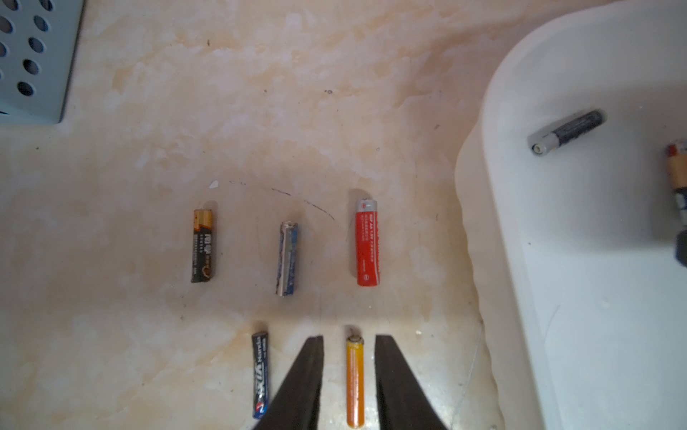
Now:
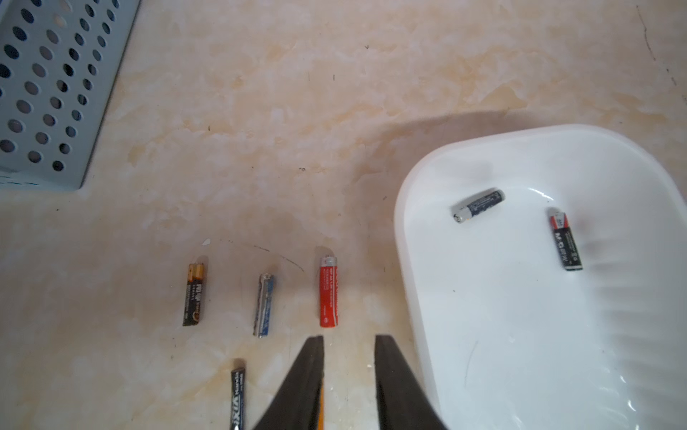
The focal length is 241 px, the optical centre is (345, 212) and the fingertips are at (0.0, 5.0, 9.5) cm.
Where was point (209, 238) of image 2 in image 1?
[216, 180]
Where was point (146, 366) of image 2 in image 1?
[153, 327]
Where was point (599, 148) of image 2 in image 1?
out of view
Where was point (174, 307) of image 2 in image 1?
[180, 261]
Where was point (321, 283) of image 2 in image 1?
[358, 233]
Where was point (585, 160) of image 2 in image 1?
out of view
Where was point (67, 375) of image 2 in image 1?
[68, 336]
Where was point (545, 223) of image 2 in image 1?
[660, 154]
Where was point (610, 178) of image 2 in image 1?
out of view
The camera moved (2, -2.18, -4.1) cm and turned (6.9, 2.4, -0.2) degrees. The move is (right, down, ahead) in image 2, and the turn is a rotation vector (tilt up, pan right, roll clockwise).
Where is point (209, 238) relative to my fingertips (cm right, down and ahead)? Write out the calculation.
Same point in image 1: (216, 180)
Lens distortion: small, but non-square pixels can throw off triangulation
Depth ≈ 20.4 cm
Right of the camera = (x - centre x) × depth / focal length = (209 - 345) × 20.4 / 241 = -11.5 cm
Down from the camera = (y - centre y) × depth / focal length = (238 - 212) × 20.4 / 241 = 2.2 cm
From the fingertips = (right, down, depth) - fingertips = (-11.5, 2.2, 20.4) - (0.0, 5.0, 9.5) = (-11.5, -2.8, 10.9) cm
Between the fingers? no
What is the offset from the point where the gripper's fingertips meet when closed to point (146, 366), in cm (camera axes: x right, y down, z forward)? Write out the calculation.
Same point in image 1: (153, 327)
Lens distortion: small
Corrected for the turn = (153, 327) rotated by (-6.9, -2.4, 0.2) degrees = (121, 369)
Disparity in x = 121 - 146 = -25 px
Pixels from centre = 121 - 345 = -224 px
Depth = (focal length × move right - pixels from centre × move ahead) / disparity = (241 × 2 - (-224) × (-4.1)) / (-25) = (482 - 918.4) / (-25) = -436.4 / (-25) = 17.5 cm
Right of the camera ≈ -14.6 cm
Down from the camera ≈ 10.5 cm
From the fingertips = (right, down, depth) - fingertips = (-14.6, 10.5, 17.5) - (0.0, 5.0, 9.5) = (-14.6, 5.5, 8.0) cm
Between the fingers? no
